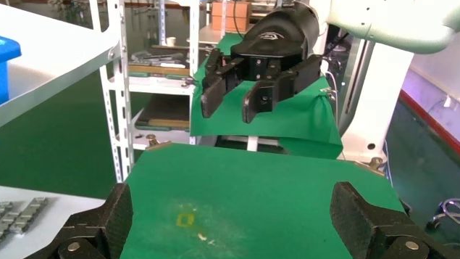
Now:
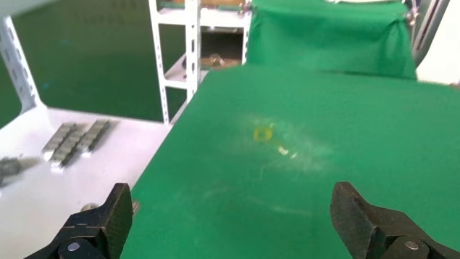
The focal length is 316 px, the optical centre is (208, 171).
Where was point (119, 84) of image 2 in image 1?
[73, 139]
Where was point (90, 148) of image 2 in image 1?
[23, 229]
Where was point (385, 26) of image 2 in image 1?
[310, 99]
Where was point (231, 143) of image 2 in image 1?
[155, 230]
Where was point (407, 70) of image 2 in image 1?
[332, 137]
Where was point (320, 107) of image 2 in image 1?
[241, 188]
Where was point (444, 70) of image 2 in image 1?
[368, 134]
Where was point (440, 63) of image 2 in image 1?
[366, 125]
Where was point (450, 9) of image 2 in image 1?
[367, 82]
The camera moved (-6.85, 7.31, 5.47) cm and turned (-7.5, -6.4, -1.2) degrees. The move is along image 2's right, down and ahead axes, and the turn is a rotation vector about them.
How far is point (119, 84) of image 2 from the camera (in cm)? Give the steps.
Match in image 1: (73, 139)
Lens distortion: small
With the camera's turn undone = (73, 139) rotated by (7.5, 6.4, 1.2) degrees = (112, 96)
Parallax in y = 96 - 84 = 12 px
Pixels from centre = 96 - 171 = -75 px
Depth = (focal length * move down - pixels from centre * move ahead) / parallax = (316 * 7.31 - (-75) * 5.47) / 12 = (2309.96 - (-410.25)) / 12 = 2720.21 / 12 = 226.7 cm
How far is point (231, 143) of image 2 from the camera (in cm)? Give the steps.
Match in image 1: (155, 230)
Lens distortion: small
With the camera's turn undone = (155, 230) rotated by (7.5, 6.4, 1.2) degrees = (191, 187)
Parallax in y = 187 - 143 = 44 px
Pixels from centre = 187 - 171 = 16 px
Depth = (focal length * move down - pixels from centre * move ahead) / parallax = (316 * 7.31 - 16 * 5.47) / 44 = (2309.96 - 87.52) / 44 = 2222.44 / 44 = 50.5 cm
